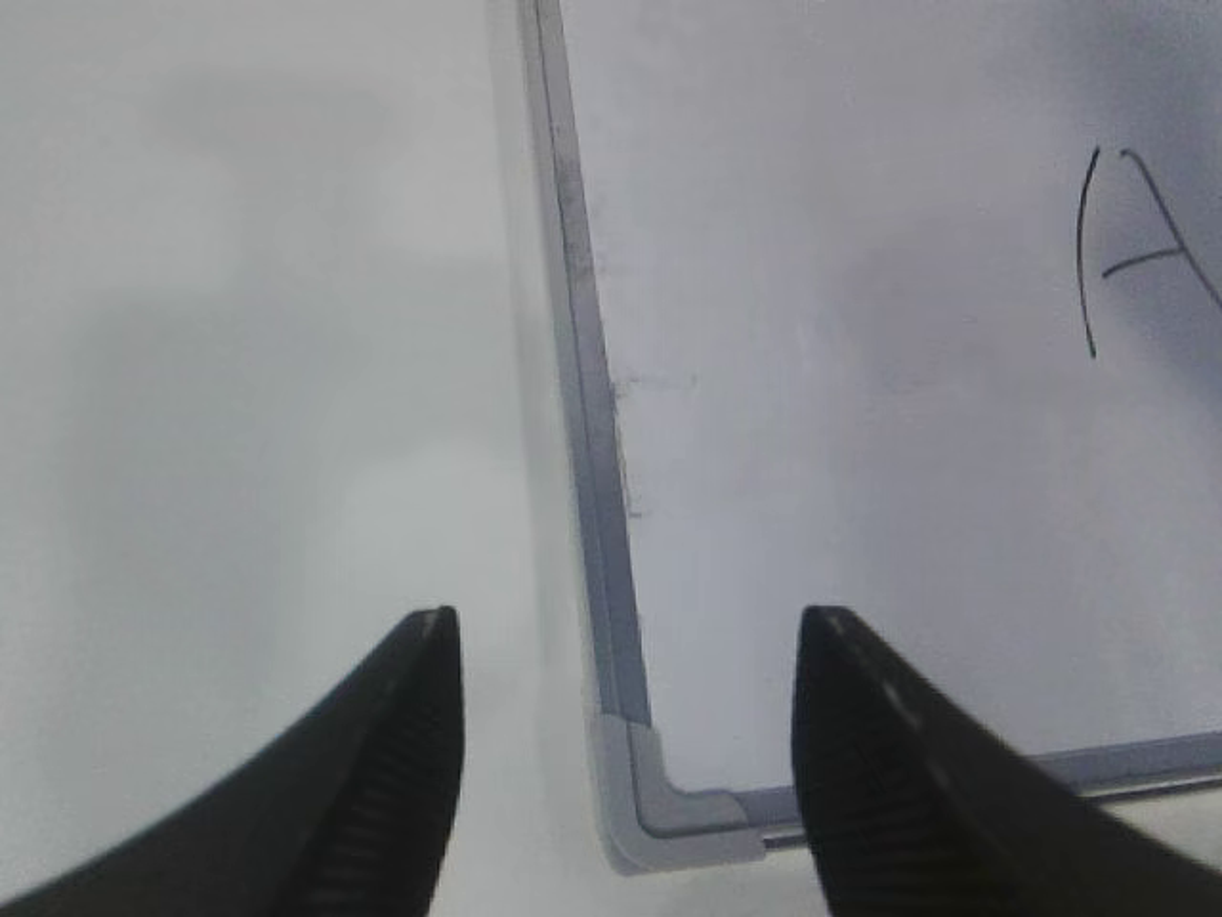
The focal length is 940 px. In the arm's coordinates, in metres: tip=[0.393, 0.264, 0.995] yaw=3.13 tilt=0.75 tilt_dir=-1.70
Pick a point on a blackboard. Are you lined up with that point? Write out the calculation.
Blackboard: at (860, 232)
Where the gripper would land if lowered vertically: (547, 750)
Error right in the picture ~ 0.125 m
Error up in the picture ~ 0.209 m
Picture right, in the arm's axes = (cos(yaw), sin(yaw)) = (cos(3.13), sin(3.13)) = (-1.000, 0.012)
Picture up, in the arm's axes = (-sin(yaw), cos(yaw)) = (-0.012, -1.000)
Move = error right * picture right + error up * picture up = 0.125 * (-1.000, 0.012) + 0.209 * (-0.012, -1.000) = (-0.128, -0.207) m
New position = tip + move = (0.393, 0.264) + (-0.128, -0.207) = (0.265, 0.057) m
Distance to move = sqrt((-0.128)**2 + (-0.207)**2) = 0.243 m
Lined up (within 0.02 m)? 0.243 >= 0.02, so no
